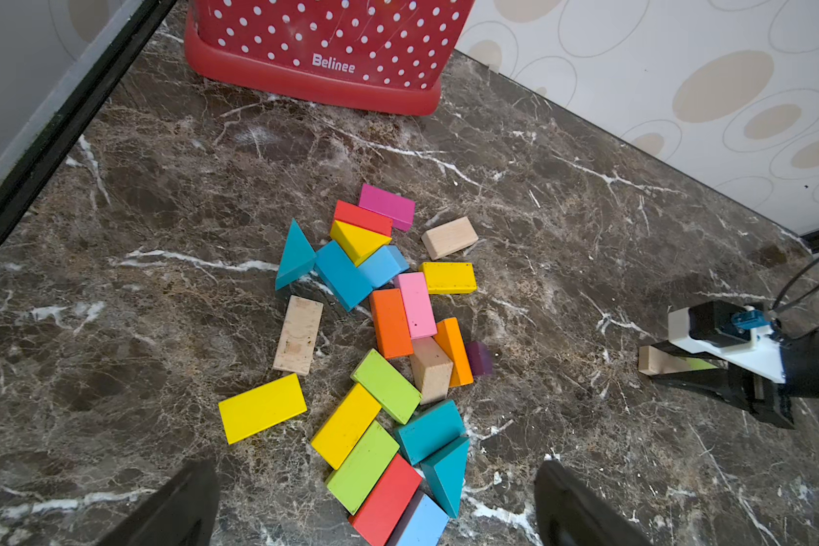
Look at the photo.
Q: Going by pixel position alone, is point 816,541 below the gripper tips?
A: Yes.
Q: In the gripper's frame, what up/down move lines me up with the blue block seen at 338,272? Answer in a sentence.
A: For the arm to point straight at the blue block seen at 338,272, its up/down shift in the gripper's frame is 3.3 cm down.
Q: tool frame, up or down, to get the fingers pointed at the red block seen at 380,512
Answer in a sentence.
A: For pointing at the red block seen at 380,512, the required vertical shift in the gripper's frame is down.
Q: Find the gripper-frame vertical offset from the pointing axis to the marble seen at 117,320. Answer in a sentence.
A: In the tool frame, the vertical correction needed to align with the marble seen at 117,320 is 4.5 cm down.
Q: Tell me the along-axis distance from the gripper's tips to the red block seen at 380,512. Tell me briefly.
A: Roughly 9.4 cm ahead of the tips.
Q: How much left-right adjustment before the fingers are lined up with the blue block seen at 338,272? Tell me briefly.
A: Roughly 3.1 cm left for the blue block seen at 338,272.
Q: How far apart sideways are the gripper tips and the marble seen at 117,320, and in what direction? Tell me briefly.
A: From here, 19.8 cm left.
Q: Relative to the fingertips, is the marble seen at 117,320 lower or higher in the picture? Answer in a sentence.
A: The marble seen at 117,320 is higher in the picture.
